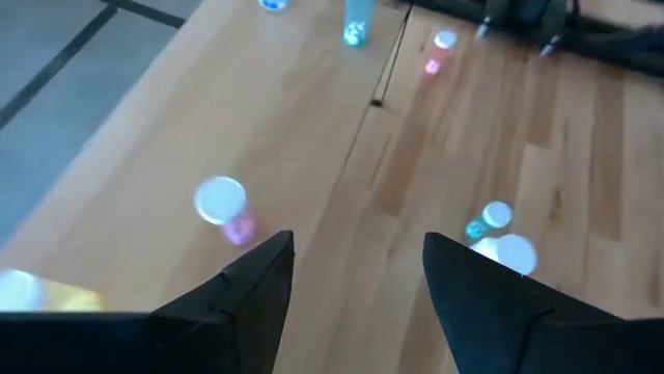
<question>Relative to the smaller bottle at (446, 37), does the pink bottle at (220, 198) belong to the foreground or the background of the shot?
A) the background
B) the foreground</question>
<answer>B)</answer>
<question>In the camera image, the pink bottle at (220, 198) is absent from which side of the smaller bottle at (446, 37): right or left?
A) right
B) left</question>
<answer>A)</answer>
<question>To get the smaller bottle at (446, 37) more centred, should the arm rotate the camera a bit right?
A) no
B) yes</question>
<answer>B)</answer>
